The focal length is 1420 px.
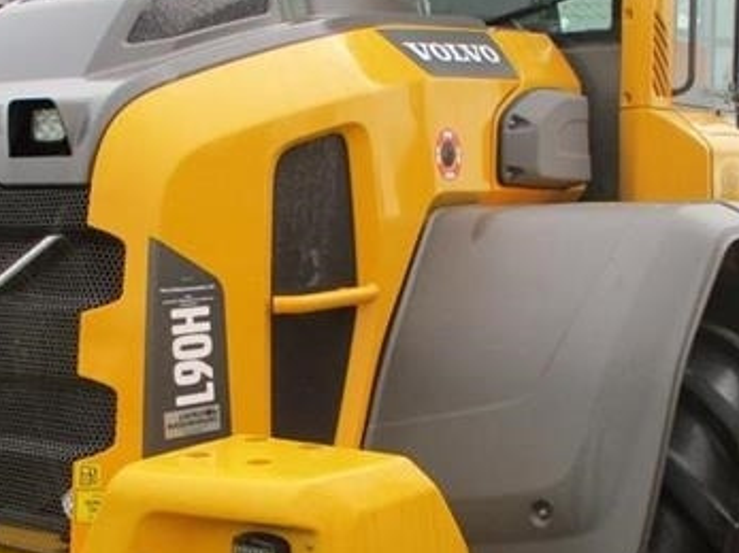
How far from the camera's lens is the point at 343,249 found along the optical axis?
2978 mm

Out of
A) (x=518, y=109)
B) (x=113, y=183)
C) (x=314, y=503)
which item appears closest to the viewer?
(x=314, y=503)

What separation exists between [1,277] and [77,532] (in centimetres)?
55

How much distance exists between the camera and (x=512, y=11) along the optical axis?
398cm

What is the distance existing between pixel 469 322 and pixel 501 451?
297 millimetres

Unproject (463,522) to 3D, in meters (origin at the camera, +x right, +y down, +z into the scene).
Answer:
(0.18, 0.48, 2.79)

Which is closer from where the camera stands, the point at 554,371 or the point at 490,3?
the point at 554,371

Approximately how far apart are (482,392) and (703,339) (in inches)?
22.0

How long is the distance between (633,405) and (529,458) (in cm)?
22

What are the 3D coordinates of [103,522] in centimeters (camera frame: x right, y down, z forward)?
(-46, 43, 242)

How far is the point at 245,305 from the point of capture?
2.80m

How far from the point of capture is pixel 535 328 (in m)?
2.87

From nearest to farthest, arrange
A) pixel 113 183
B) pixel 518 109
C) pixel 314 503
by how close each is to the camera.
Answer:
pixel 314 503 → pixel 113 183 → pixel 518 109

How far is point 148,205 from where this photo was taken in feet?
8.79

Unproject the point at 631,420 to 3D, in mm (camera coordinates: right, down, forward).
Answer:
(498, 276, 2749)

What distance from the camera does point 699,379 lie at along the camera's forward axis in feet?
9.76

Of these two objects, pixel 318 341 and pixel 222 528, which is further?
pixel 318 341

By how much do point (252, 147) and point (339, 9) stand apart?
0.66m

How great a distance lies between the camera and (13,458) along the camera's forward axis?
2856mm

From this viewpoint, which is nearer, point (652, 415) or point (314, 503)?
point (314, 503)

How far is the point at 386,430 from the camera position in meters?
2.95

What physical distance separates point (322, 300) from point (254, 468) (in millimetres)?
568

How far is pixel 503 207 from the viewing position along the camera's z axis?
10.7 ft
